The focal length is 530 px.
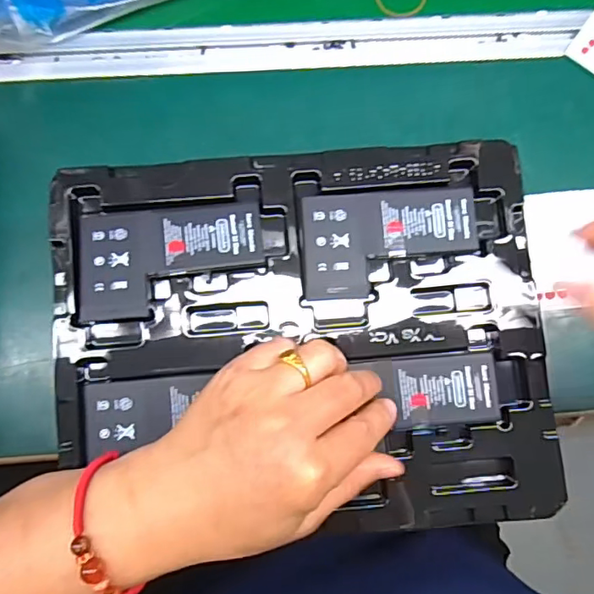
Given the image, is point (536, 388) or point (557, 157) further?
point (557, 157)

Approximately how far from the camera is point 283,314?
302 mm

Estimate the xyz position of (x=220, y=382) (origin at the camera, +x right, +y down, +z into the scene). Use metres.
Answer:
(-0.036, 0.040, 0.248)

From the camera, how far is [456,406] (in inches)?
11.92

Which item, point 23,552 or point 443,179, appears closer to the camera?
point 23,552

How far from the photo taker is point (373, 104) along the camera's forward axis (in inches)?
17.19

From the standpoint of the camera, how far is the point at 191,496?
23.2cm

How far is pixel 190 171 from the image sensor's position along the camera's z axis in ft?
1.02

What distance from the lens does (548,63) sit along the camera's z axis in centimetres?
44.7

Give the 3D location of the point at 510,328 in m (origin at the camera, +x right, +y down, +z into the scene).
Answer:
(0.122, 0.018, 0.302)

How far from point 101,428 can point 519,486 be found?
23.3 centimetres

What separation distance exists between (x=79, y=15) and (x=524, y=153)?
38.0 centimetres

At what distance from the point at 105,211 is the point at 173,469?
0.15 metres

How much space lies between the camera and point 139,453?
254mm

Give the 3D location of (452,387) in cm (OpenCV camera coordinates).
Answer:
(8.9, 5.2, 30.4)

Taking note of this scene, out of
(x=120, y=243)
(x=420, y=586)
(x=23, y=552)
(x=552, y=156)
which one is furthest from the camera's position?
(x=552, y=156)

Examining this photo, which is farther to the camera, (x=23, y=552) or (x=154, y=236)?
(x=154, y=236)

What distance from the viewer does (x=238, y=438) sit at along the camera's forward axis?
228 mm

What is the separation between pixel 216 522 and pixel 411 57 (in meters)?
0.40

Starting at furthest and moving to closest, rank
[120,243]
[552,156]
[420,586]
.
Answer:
[552,156] > [120,243] > [420,586]

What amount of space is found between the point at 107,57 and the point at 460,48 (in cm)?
30.1

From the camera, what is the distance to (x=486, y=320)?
0.30m

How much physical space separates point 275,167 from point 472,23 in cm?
27.2
